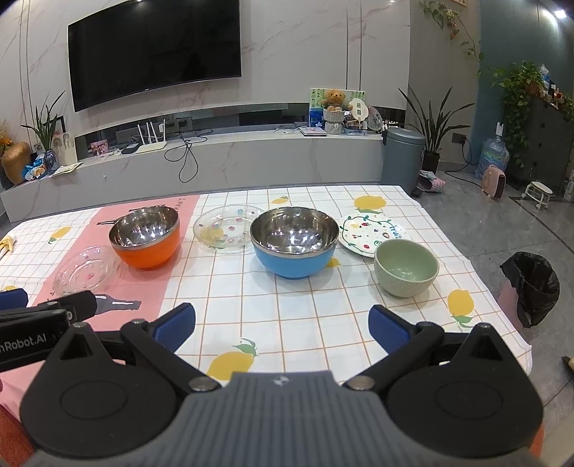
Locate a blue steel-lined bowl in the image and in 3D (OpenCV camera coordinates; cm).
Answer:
(293,240), at (1.6, -0.2, 40.1)

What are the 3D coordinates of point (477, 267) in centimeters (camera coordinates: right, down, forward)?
(85.7, 11.0, 95.3)

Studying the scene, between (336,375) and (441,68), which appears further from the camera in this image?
(441,68)

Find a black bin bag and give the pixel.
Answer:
(531, 283)

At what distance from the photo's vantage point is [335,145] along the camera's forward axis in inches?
59.40

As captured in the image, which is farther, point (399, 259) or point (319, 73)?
point (319, 73)

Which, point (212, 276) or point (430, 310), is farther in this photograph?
point (212, 276)

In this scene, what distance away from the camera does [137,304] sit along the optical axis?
1.112 ft

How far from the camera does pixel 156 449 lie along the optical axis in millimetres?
33

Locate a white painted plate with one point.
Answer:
(373, 230)

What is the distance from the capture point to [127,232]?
1.329ft

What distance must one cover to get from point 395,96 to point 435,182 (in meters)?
0.668

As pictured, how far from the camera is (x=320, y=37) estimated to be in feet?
4.320

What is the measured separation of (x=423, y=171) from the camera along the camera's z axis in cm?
156.7

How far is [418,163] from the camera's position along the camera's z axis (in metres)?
1.391

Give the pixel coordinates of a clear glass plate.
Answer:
(85, 271)

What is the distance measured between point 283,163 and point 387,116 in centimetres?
86.5

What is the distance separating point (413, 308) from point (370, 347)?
0.094m

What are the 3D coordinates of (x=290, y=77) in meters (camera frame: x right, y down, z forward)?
(0.049, -1.033, 1.460)

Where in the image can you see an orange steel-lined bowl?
(147,236)

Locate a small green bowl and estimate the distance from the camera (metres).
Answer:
(405, 266), 0.372 metres

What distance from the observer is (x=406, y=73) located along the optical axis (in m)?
1.464

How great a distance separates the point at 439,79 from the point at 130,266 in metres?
2.164
